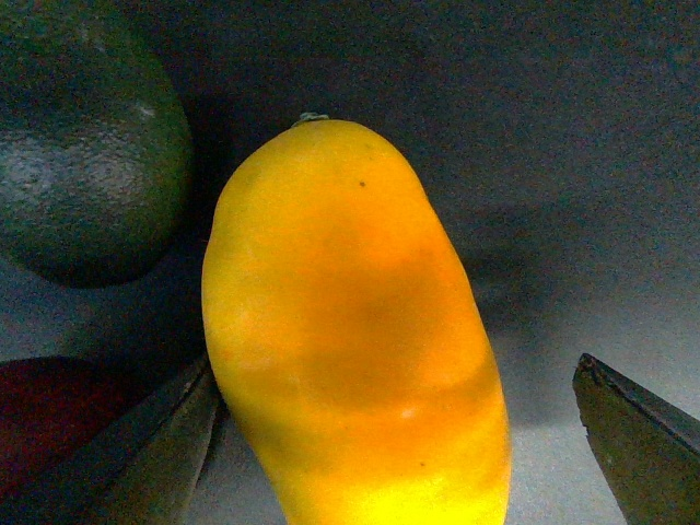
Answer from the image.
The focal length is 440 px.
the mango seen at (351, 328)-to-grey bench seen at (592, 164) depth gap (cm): 5.6
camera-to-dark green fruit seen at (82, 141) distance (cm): 8.8
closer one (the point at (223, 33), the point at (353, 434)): point at (353, 434)
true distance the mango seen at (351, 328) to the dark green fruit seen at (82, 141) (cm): 6.7
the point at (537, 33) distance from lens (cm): 13.6
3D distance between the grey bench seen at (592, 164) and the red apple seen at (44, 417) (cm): 15.6
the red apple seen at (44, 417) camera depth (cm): 8.6
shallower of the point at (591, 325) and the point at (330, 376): point at (330, 376)
